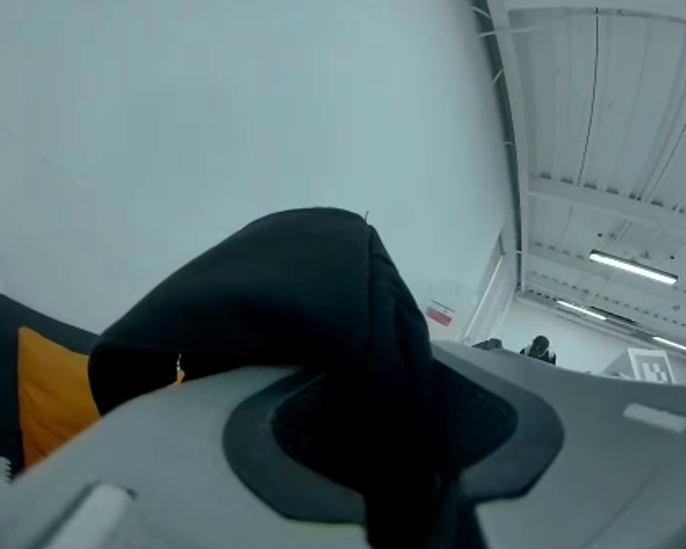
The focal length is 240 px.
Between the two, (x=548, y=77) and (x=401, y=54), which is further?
(x=548, y=77)

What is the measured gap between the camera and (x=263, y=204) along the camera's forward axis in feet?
2.129

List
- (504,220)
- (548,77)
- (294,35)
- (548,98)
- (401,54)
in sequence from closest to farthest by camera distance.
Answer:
(294,35)
(401,54)
(548,77)
(548,98)
(504,220)

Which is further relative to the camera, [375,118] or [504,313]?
[504,313]

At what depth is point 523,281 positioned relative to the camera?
4417 mm

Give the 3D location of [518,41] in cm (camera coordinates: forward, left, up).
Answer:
(86.6, -108.0, 145.2)

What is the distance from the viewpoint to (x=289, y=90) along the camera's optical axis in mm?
540

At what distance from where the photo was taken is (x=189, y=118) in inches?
17.36

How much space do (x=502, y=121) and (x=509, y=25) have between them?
90.1 cm

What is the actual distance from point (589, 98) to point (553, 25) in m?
0.606

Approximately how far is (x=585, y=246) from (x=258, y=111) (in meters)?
4.053

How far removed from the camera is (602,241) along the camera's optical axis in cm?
210.9

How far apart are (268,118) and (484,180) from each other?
1691 millimetres

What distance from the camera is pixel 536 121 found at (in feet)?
4.464

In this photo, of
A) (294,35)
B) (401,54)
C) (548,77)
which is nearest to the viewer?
(294,35)

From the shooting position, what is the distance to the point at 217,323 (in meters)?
0.098

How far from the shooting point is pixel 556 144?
1.425 m

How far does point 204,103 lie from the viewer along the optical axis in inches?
17.44

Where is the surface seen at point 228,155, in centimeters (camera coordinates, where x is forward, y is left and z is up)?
(53.5, 28.4, 27.3)

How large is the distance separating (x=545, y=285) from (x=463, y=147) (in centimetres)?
465.9

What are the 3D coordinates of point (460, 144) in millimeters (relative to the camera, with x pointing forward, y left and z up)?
(1181, -669, 745)

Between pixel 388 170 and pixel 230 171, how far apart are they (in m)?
0.598

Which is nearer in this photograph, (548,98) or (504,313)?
(548,98)
